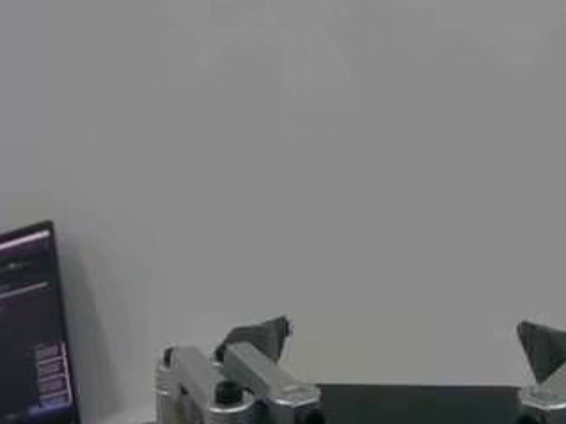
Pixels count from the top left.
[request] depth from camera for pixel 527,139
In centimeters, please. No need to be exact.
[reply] 62cm
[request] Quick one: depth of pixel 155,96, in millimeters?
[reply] 752mm
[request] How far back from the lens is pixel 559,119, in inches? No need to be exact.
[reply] 24in
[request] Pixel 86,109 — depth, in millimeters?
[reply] 781mm
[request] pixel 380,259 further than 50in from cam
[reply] no
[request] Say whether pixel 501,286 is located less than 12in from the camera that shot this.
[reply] no
